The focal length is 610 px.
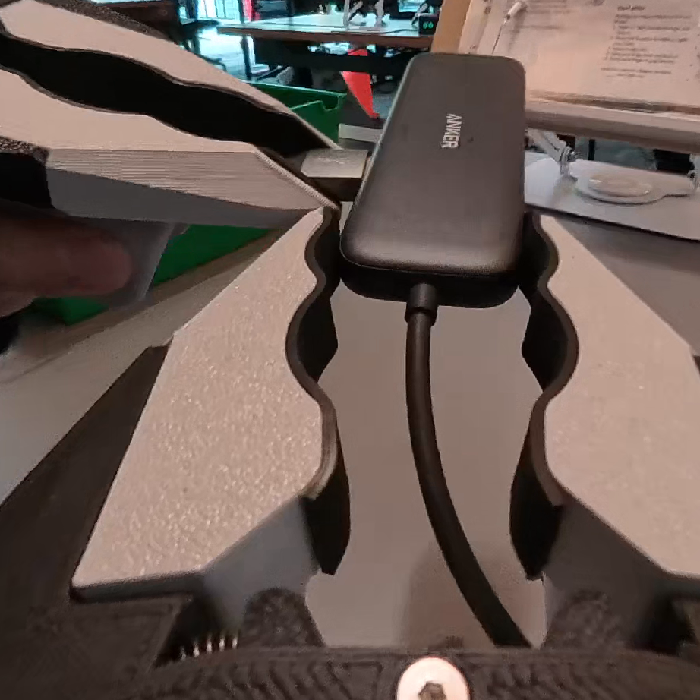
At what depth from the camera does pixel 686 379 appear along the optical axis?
82mm

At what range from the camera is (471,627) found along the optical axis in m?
0.222

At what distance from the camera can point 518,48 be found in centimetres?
47.2

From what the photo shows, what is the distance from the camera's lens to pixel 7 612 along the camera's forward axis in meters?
0.068

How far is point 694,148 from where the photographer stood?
40.9 centimetres

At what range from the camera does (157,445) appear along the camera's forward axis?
0.082m

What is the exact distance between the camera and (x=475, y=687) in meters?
0.054

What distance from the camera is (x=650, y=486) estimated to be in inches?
2.75
